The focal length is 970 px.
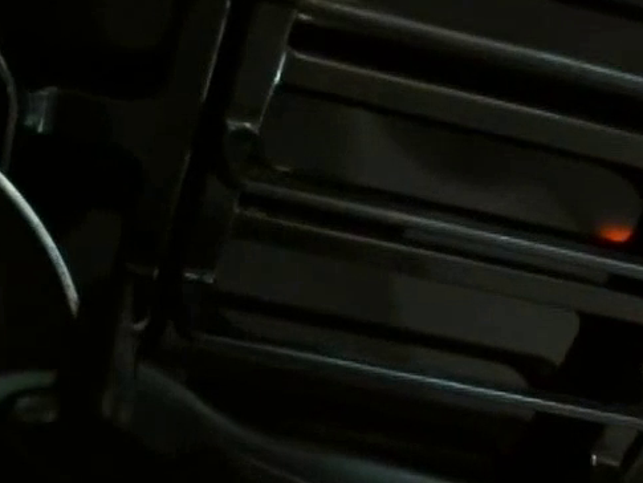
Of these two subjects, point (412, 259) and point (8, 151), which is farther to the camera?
point (412, 259)

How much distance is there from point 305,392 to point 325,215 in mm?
88

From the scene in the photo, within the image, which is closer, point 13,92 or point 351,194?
point 13,92

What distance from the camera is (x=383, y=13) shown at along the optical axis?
32.6cm

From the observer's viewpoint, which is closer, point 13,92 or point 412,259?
point 13,92

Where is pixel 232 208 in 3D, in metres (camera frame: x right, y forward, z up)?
(-0.033, 0.356, 0.012)

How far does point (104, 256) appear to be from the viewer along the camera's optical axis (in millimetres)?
364

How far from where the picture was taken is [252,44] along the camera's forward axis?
320 millimetres

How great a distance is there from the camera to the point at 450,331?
1.357 ft

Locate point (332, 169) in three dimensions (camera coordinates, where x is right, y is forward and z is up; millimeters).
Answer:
(3, 366, 27)

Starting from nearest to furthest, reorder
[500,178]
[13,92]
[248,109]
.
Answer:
[13,92] → [248,109] → [500,178]

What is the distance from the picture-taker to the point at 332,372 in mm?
395

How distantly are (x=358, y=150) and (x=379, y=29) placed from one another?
0.174 ft

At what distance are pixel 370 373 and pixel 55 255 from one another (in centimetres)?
16.3

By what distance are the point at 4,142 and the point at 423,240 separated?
0.539ft

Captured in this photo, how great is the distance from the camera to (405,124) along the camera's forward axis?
1.176 feet

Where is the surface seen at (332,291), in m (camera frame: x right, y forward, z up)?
(0.004, 0.398, -0.020)

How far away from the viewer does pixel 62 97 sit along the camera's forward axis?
32.3cm

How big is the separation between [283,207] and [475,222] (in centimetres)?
7.1

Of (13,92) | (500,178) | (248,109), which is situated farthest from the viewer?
(500,178)

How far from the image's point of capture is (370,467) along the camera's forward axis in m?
0.409

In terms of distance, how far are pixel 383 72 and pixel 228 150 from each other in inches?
2.35

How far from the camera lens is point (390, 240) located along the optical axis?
37.8 centimetres
